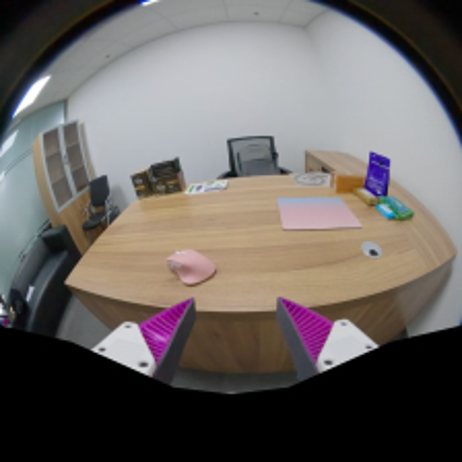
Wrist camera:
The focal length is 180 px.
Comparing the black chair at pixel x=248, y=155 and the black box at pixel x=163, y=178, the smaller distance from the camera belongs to the black box.
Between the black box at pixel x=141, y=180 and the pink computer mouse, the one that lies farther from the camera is the black box.
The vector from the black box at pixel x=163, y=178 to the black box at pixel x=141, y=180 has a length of 0.147 m.
